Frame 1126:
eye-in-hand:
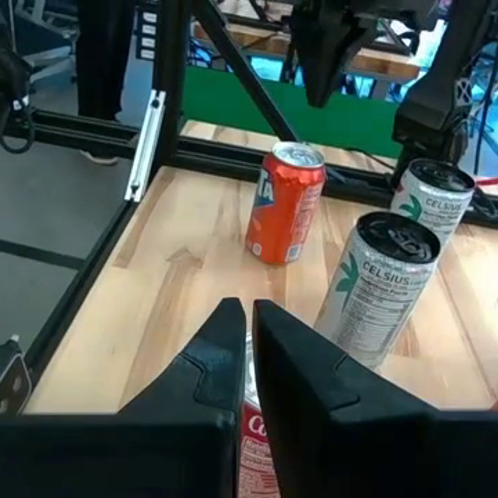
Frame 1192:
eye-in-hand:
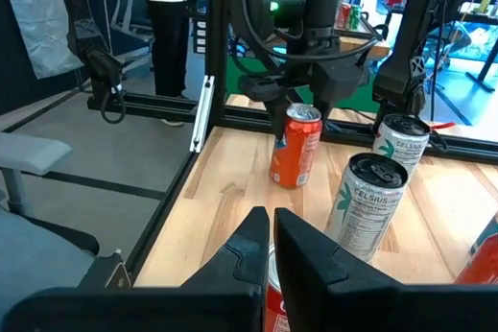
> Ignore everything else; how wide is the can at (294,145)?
roughly 0.051 m
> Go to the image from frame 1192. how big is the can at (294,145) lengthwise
0.134 m end to end.
